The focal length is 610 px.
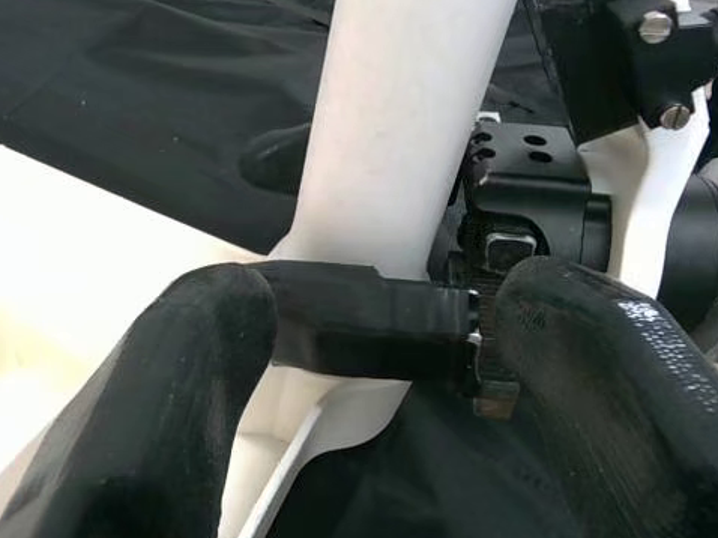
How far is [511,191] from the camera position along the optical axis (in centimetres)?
14.9

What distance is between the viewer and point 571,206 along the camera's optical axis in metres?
0.149

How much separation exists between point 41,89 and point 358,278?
24.3 centimetres

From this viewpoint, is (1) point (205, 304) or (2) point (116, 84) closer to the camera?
(1) point (205, 304)

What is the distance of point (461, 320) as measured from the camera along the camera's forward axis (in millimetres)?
143

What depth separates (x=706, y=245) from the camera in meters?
0.160

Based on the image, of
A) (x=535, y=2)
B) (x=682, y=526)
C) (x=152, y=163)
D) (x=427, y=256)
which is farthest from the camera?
(x=152, y=163)

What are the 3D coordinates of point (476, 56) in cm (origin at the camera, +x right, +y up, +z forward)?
(2.7, 4.9, 13.8)

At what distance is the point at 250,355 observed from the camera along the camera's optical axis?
0.287 feet

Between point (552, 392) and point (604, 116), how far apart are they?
82mm

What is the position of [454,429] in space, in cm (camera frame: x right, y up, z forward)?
(3.1, -5.3, 20.2)

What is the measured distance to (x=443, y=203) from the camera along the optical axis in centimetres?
16.3

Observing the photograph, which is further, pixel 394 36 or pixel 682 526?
pixel 394 36

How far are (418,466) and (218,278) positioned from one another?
125 millimetres

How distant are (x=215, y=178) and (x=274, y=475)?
0.533 ft

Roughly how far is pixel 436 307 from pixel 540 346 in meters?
0.057

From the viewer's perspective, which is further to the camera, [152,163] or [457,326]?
[152,163]

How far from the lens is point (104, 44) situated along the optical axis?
0.347 metres

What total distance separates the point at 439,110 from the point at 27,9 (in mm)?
334

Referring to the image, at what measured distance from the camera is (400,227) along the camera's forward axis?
0.158 meters

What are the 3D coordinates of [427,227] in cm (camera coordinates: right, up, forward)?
(1.8, 1.1, 16.3)

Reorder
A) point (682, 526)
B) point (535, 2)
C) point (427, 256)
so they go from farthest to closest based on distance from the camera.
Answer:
1. point (427, 256)
2. point (535, 2)
3. point (682, 526)

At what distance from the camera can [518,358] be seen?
0.306ft
